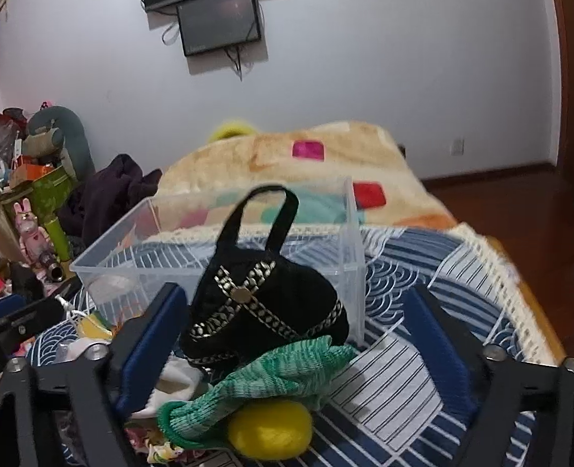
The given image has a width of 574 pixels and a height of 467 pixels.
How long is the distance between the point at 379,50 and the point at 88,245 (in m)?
1.534

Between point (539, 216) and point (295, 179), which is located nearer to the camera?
point (295, 179)

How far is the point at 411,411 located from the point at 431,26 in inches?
69.22

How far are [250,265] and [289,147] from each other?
0.722 m

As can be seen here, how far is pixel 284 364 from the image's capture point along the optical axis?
0.136m

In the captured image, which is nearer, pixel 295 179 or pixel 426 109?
pixel 295 179

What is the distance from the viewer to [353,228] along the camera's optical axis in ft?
0.752

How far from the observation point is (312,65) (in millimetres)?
1397

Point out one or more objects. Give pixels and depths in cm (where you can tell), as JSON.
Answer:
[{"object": "clear plastic box", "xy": [180, 262]}, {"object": "green knit cloth", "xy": [272, 378], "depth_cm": 13.2}, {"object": "strap", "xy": [284, 220], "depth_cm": 19.1}, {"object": "white cloth", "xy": [173, 383], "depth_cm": 15.8}, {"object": "yellow ball", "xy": [269, 429], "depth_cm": 14.0}]

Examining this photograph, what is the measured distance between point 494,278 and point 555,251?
1.308 metres

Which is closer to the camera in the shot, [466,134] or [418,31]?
[418,31]

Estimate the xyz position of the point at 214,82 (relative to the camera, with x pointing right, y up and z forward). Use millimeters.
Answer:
(-373, 762, 1437)

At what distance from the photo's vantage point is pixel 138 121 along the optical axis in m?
1.519

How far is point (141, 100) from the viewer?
4.804 feet

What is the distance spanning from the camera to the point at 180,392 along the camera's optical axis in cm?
15.7

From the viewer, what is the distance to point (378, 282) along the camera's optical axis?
11.17 inches

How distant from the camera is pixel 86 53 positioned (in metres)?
1.293

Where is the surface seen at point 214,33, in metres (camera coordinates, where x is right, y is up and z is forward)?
(-0.354, 0.945, 1.243)
